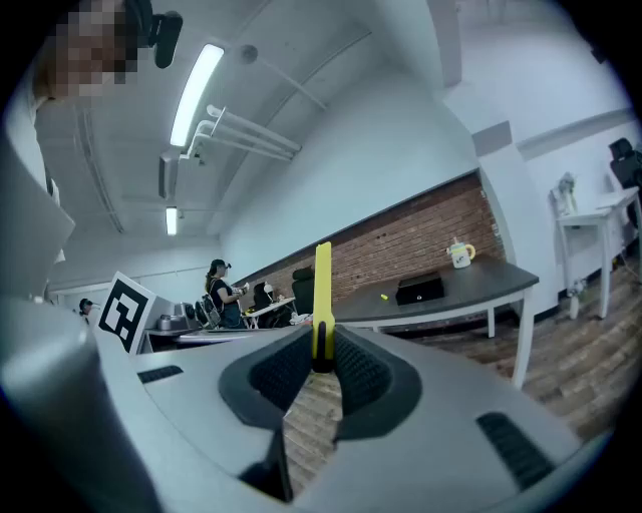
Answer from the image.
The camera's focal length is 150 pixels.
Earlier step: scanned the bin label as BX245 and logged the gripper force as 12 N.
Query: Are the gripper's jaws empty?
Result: No
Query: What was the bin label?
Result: BX245
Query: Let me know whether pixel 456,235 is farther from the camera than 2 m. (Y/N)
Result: N
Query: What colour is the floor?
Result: The floor is brown.
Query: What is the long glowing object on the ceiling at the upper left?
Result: A light fixture
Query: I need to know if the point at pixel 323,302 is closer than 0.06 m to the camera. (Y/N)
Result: N
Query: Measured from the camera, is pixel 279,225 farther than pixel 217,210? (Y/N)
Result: N
